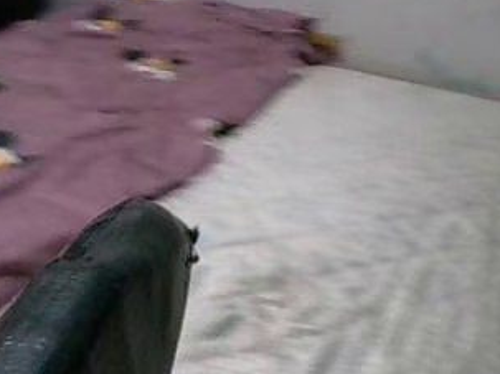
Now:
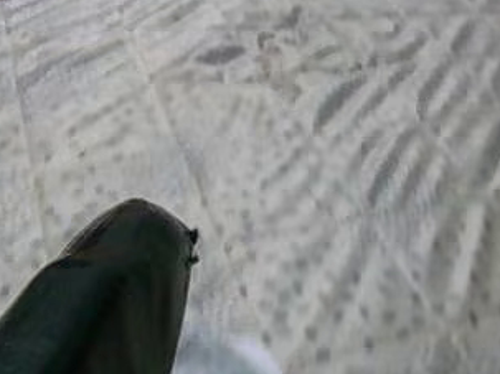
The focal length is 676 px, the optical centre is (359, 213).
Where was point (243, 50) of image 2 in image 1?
[240, 318]
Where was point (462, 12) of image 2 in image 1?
[421, 254]
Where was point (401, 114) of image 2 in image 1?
[377, 372]
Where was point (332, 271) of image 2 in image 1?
out of view
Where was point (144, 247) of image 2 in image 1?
on the gripper
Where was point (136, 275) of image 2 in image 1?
on the gripper
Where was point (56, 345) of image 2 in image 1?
on the gripper
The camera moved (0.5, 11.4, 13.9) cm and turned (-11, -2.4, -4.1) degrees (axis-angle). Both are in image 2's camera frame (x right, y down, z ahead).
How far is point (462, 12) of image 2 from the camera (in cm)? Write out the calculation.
In image 1: (421, 254)
Lens distortion: small
Corrected for the turn = (421, 254) rotated by (11, 2.4, 4.1) degrees = (452, 129)
Parallax in y = 129 - 12 = 117 px
Pixels from centre = 129 - 213 = -84 px
Depth = (focal length · move down - pixels from centre · move ahead) / parallax = (676 · 11.4 - (-84) · 13.9) / 117 = (7706.4 - (-1167.6)) / 117 = 8874 / 117 = 75.8 cm
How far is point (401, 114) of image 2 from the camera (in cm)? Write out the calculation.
In image 1: (377, 372)
Lens distortion: small
Corrected for the turn = (377, 372) rotated by (11, 2.4, 4.1) degrees = (398, 241)
Parallax in y = 241 - 114 = 127 px
Pixels from centre = 241 - 213 = 28 px
Depth = (focal length · move down - pixels from centre · move ahead) / parallax = (676 · 11.4 - 28 · 13.9) / 127 = (7706.4 - 389.2) / 127 = 7317.2 / 127 = 57.6 cm
